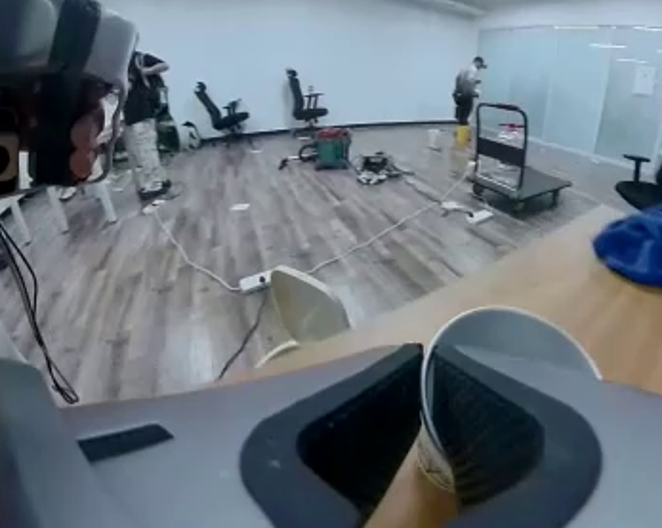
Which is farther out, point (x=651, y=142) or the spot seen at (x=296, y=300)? point (x=651, y=142)
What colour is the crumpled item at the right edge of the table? The crumpled item is blue.
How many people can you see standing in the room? Two people
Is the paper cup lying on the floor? No, the cup is up at your gripper, not on the floor.
